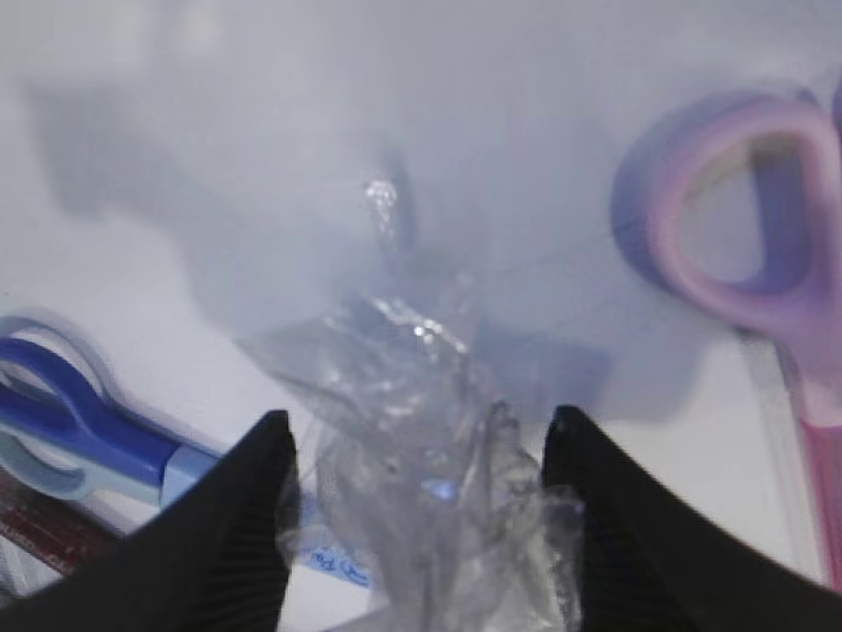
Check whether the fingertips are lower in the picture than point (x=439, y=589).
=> no
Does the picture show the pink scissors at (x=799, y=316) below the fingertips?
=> no
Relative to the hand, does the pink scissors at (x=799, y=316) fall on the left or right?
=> right
